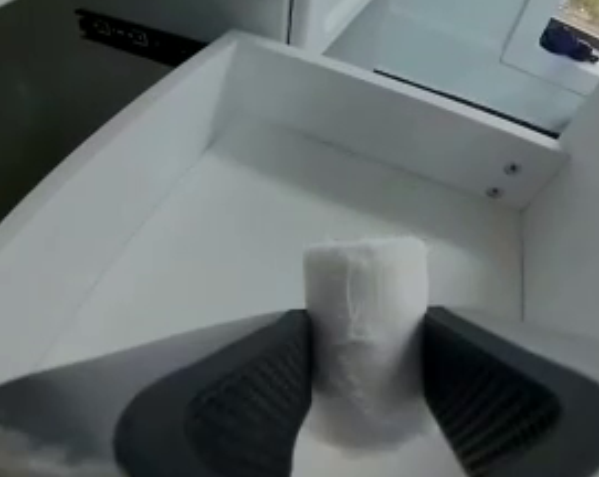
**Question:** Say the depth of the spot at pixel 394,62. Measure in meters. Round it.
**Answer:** 1.04m.

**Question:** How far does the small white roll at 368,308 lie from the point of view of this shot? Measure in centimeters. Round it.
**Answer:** 10cm.

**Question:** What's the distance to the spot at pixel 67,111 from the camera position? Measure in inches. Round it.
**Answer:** 19in.

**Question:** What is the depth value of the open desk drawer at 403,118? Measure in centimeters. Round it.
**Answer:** 22cm.

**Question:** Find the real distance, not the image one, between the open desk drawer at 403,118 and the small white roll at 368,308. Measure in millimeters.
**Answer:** 174mm.

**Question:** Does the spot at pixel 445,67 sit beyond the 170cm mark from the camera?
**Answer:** No.

